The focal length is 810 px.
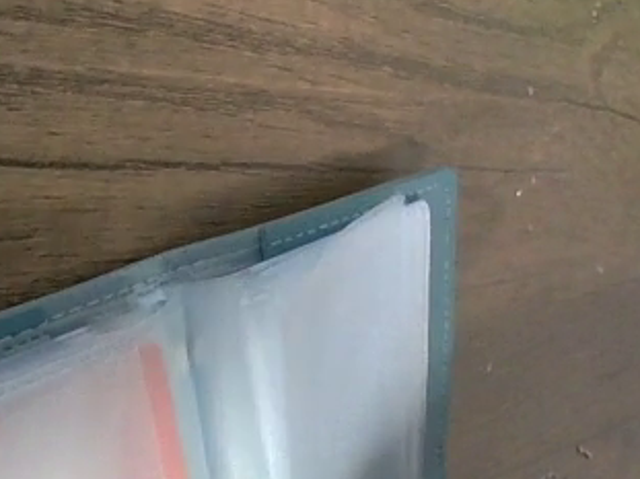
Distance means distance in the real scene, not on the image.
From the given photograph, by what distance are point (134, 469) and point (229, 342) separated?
0.086 feet

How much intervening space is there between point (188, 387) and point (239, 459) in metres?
0.02

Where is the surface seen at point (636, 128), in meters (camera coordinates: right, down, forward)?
(0.111, -0.038, 0.294)

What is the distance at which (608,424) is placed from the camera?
31.2 centimetres

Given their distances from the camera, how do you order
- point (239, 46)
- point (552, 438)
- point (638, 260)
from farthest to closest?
point (638, 260), point (552, 438), point (239, 46)

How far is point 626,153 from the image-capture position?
0.952 ft

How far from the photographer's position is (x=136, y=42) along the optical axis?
0.13 m

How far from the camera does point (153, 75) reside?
0.13 metres

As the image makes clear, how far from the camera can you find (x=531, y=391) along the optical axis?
0.829 ft

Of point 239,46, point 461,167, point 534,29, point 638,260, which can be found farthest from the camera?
point 638,260

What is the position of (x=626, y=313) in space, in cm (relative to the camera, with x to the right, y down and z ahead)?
(11.7, 2.9, 31.2)

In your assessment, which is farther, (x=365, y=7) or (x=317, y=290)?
(x=365, y=7)

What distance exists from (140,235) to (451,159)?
0.10 meters

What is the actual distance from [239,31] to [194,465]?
0.243 feet

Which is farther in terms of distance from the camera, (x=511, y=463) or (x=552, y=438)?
(x=552, y=438)

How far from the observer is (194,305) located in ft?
0.42

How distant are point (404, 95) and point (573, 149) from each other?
9.4 centimetres

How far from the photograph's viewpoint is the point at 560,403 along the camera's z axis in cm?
27.2

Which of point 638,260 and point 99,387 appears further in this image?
point 638,260

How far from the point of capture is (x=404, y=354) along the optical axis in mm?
173

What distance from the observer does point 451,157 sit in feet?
0.66

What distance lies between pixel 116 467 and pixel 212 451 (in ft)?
0.08

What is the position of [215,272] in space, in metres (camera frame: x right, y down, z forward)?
(-0.018, 0.006, 0.137)
